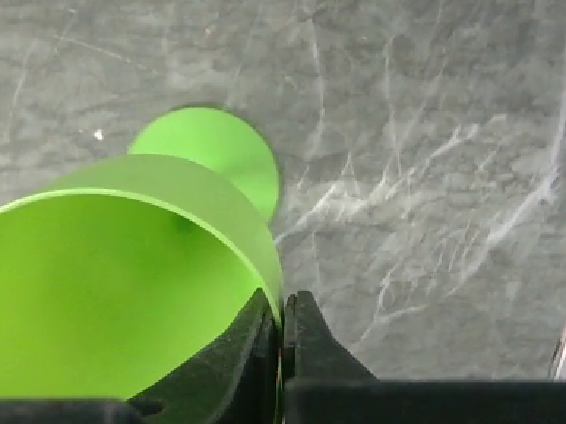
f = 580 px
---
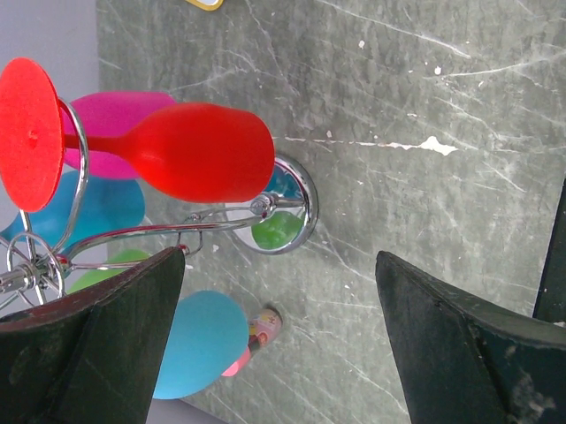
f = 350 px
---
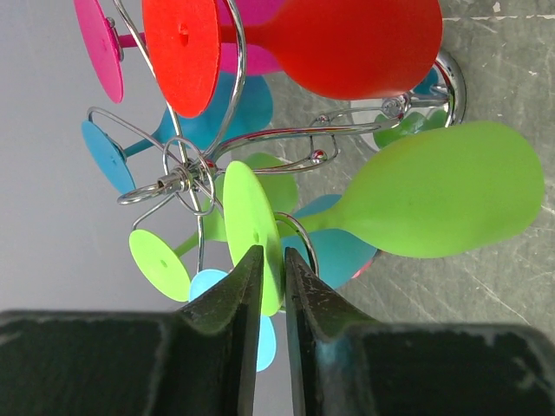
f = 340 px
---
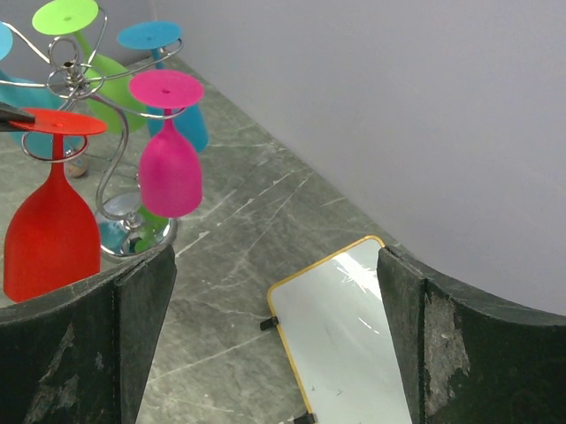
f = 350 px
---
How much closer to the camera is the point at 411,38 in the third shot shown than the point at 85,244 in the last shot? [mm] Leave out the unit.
122
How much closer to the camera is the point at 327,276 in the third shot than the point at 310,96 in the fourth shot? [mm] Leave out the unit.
384
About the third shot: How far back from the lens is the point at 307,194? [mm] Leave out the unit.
613
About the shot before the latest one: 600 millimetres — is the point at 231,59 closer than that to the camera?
Yes
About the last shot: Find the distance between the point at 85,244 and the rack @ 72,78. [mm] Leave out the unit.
181
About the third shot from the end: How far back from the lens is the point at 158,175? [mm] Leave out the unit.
229
